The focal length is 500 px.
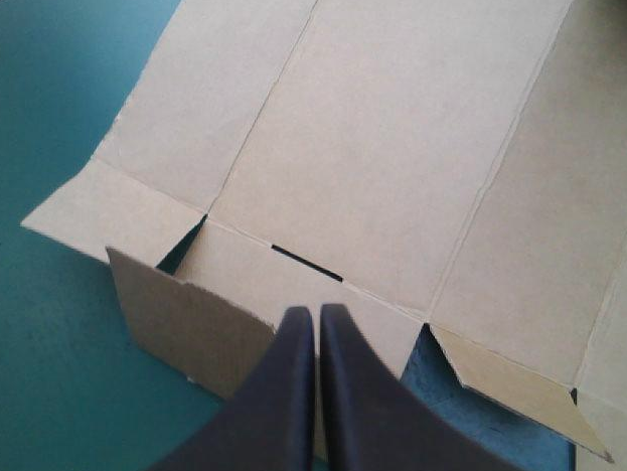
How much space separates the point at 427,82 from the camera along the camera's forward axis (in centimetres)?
38.6

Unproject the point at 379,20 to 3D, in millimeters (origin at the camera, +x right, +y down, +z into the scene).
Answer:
(54, -176, 401)

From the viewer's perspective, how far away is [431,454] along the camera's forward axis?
6.3 centimetres

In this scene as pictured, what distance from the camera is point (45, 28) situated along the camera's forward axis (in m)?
0.44

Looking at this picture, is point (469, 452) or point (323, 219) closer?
point (469, 452)

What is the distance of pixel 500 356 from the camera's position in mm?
338

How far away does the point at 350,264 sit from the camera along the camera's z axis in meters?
0.36

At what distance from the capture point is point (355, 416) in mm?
73

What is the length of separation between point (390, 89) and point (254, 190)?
134 mm

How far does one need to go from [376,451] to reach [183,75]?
1.299 feet

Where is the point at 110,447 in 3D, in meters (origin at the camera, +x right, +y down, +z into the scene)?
(-0.136, 0.142, 0.343)

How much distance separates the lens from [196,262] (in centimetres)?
36.9

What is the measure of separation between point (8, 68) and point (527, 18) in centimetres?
44.0

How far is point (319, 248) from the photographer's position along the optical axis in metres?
0.36

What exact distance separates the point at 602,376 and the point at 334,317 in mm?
294

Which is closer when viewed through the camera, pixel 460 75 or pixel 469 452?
pixel 469 452

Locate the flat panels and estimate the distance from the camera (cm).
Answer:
(396, 146), 37.6 cm
